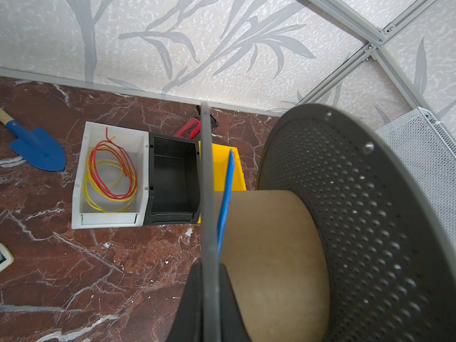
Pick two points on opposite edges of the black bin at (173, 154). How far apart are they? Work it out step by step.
Real size ≈ 18.3 cm
Edges: (171, 223), (177, 138)
Size in pixels = √((177 − 171)² + (223 − 138)²) = 85 px
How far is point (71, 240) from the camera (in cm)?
37.1
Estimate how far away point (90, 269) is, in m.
0.367
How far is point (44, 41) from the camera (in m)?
0.436
